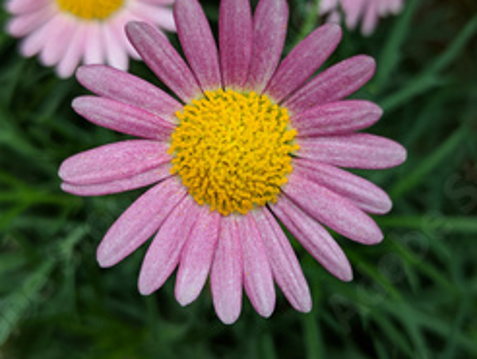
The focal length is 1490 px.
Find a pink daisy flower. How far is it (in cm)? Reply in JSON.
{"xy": [235, 154], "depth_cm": 20.3}
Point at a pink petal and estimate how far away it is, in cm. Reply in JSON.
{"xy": [113, 162], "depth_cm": 19.7}
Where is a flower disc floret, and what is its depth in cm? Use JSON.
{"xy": [233, 150], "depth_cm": 20.4}
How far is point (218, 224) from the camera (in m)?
0.205
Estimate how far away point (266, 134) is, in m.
0.204
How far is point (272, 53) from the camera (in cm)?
19.9
